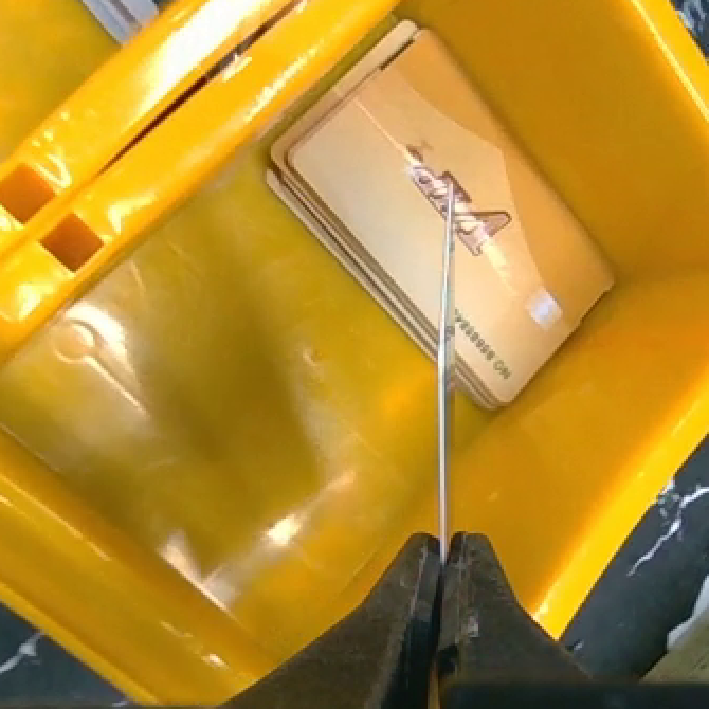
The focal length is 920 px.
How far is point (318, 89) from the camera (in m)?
0.226
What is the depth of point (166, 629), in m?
0.184
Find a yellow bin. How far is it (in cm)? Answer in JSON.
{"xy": [142, 439], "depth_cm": 21.8}
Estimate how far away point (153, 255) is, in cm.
21.6
